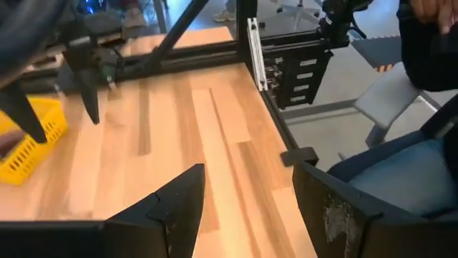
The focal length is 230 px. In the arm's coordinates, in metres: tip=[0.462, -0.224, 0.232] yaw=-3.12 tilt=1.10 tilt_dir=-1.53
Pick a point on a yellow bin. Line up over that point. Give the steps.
Yellow bin: at (18, 165)
Going straight down, the gripper lands: below the picture
Offset right in the picture: about -0.337 m
Offset up in the picture: about 0.137 m
Picture right, in the arm's axes = (cos(yaw), sin(yaw)) = (cos(-3.12), sin(-3.12)) = (-1.000, -0.022)
Picture up, in the arm's axes = (-sin(yaw), cos(yaw)) = (0.022, -1.000)
Move = offset right * picture right + offset up * picture up = -0.337 * (-1.000, -0.022) + 0.137 * (0.022, -1.000) = (0.340, -0.130) m
Target = tip + move = (0.462, -0.224) + (0.340, -0.130) = (0.802, -0.354) m
Length of the move = sqrt(0.340^2 + (-0.130)^2) = 0.364 m
Already lined up (within 0.02 m)? 0.364 >= 0.02, so no
